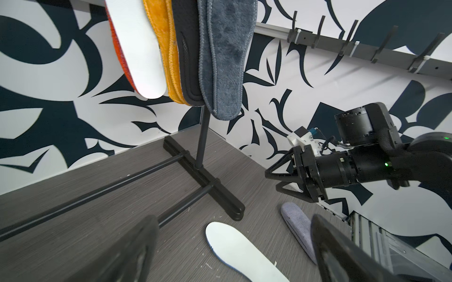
For the fingers to line up with the white insole near (233,248), the hand should shift 0.007 meters right.
The TCP, moving up or down in the tool frame to center on the white insole near (233,248), needs to go 0.298 meters down.
The z-distance from the camera to the white insole near (233,248) is 0.368 meters.
